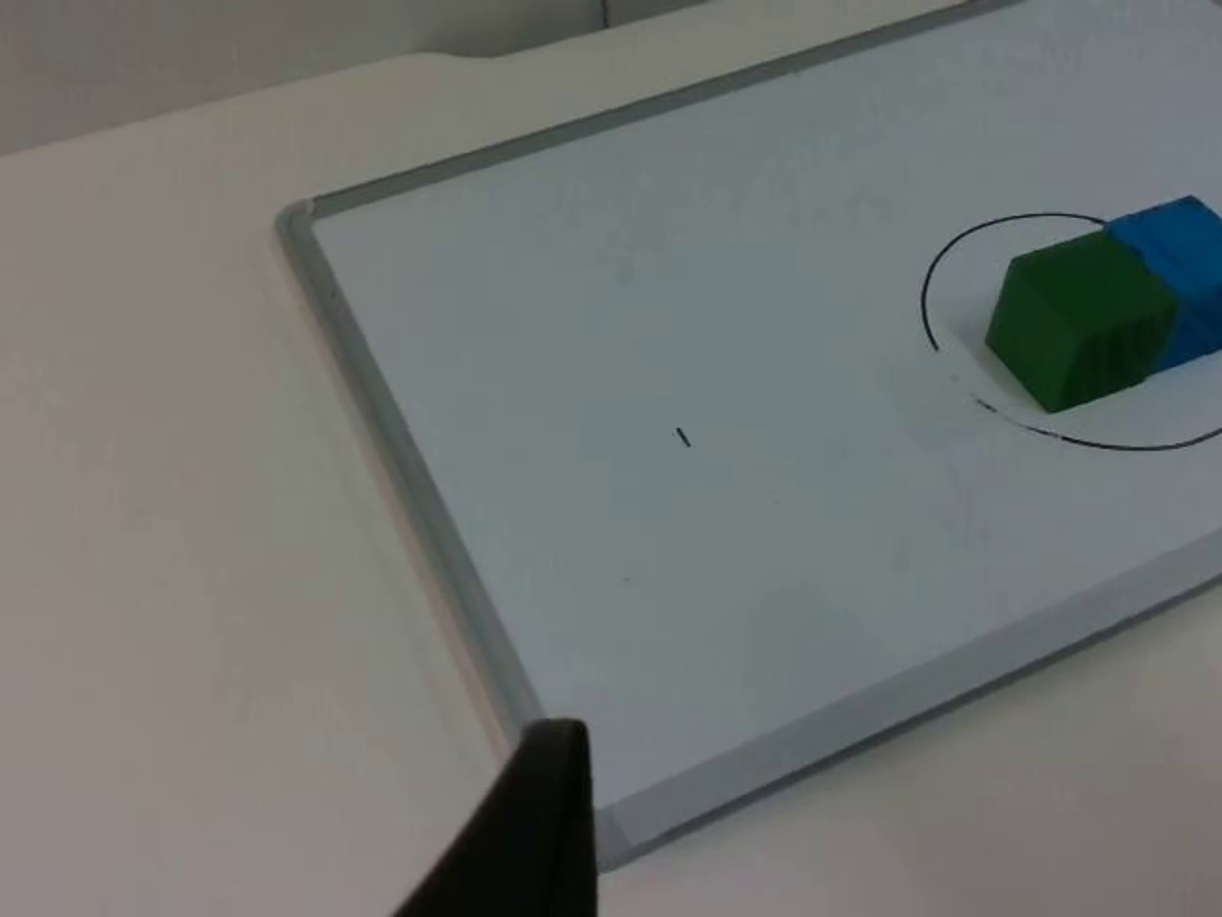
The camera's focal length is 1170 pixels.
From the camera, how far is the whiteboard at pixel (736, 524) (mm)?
479

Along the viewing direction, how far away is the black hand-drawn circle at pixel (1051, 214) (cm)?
59.9

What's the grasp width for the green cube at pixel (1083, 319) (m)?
0.077

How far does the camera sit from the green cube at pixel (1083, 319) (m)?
0.477

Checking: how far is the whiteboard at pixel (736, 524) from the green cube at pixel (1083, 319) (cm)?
16.2

